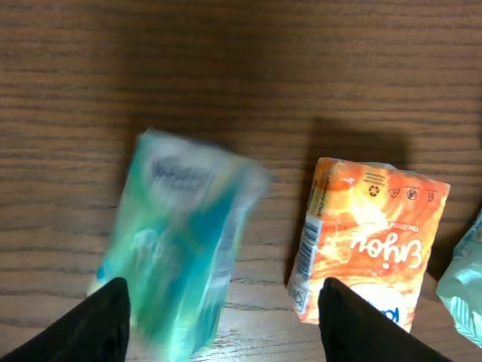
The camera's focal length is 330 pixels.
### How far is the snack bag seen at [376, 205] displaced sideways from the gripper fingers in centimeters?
6.5 centimetres to the right

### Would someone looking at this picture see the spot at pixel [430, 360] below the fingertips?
Yes

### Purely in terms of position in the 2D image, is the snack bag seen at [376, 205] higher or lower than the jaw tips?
Higher

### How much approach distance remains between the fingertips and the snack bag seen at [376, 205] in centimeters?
About 4.6 centimetres

